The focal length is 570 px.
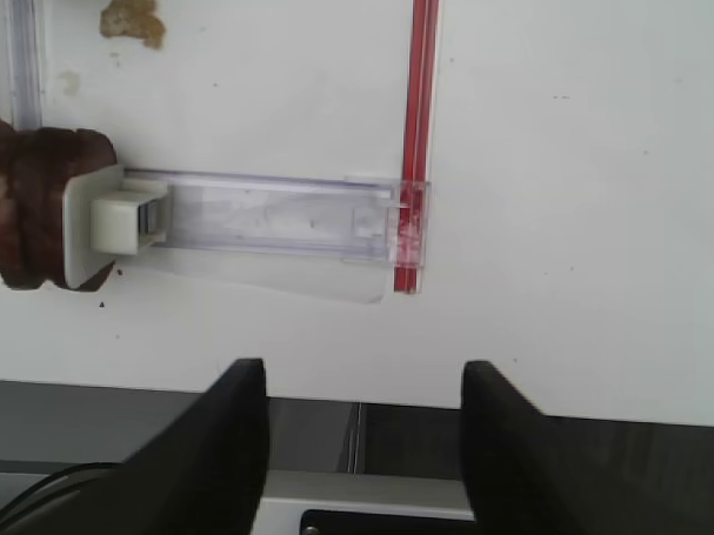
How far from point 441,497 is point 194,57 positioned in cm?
22.1

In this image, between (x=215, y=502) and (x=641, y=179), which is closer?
(x=215, y=502)

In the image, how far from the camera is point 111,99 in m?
0.241

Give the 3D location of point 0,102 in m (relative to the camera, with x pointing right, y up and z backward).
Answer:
(-0.150, 0.069, -0.243)

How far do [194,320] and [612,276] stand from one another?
0.190 meters

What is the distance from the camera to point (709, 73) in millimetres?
231

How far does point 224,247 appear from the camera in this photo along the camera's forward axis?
0.843 feet

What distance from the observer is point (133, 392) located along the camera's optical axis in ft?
1.028

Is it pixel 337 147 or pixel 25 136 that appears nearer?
pixel 25 136

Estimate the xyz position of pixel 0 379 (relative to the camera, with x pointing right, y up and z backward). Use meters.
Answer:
(-0.169, -0.053, -0.279)

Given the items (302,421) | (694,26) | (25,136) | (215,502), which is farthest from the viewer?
(302,421)

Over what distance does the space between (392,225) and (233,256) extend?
0.073m

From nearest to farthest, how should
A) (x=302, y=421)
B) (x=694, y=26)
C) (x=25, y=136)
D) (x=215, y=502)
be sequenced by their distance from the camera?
(x=215, y=502)
(x=25, y=136)
(x=694, y=26)
(x=302, y=421)

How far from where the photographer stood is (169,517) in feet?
0.229

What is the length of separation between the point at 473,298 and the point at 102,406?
0.224m

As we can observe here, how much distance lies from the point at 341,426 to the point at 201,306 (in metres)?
0.097

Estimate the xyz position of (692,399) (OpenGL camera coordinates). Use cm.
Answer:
(15.7, -6.1, -27.1)

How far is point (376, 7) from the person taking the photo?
0.229m

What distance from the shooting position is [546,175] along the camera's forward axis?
0.245 meters

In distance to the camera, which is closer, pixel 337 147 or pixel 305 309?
pixel 337 147

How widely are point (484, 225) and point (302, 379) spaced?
0.363ft

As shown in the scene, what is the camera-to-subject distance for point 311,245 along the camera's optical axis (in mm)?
256

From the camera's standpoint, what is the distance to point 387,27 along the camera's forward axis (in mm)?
231
